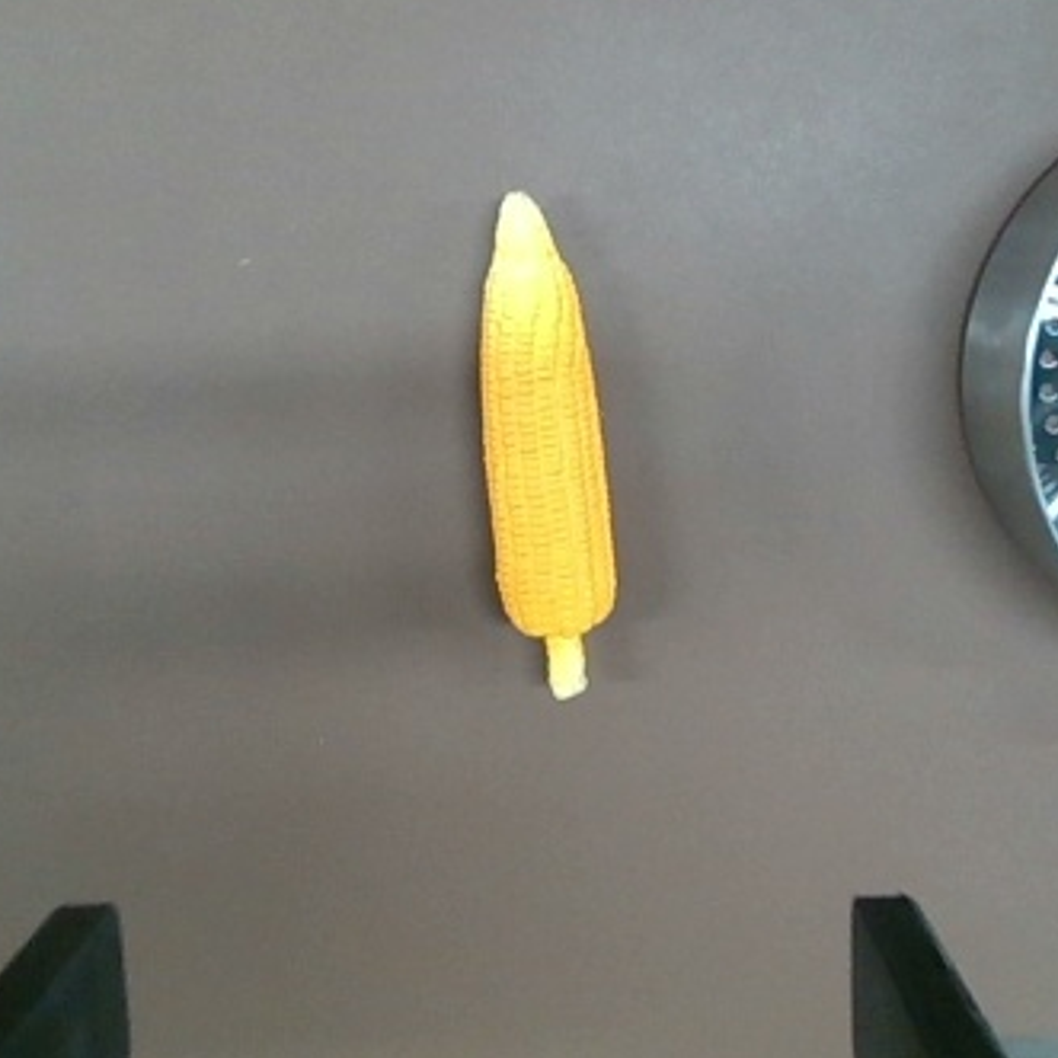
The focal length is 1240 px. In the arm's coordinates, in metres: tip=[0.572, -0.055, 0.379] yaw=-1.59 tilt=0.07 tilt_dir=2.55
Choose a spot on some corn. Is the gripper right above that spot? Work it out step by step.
Corn: at (541, 413)
Going straight down, the gripper lands at: (567, 474)
Error right in the image ≈ -0.010 m
Error up in the image ≈ 0.024 m
Image right, in the arm's axes = (cos(yaw), sin(yaw)) = (cos(-1.59), sin(-1.59)) = (-0.019, -1.000)
Image up, in the arm's axes = (-sin(yaw), cos(yaw)) = (1.000, -0.019)
Move = error right · image right + error up · image up = -0.010 · (-0.019, -1.000) + 0.024 · (1.000, -0.019) = (0.024, 0.010) m
Goal = tip + move = (0.572, -0.055) + (0.024, 0.010) = (0.596, -0.045) m
Length of the move = √(0.024² + 0.010²) = 0.026 m
Lined up (within 0.02 m)? 0.026 ≥ 0.02, so no
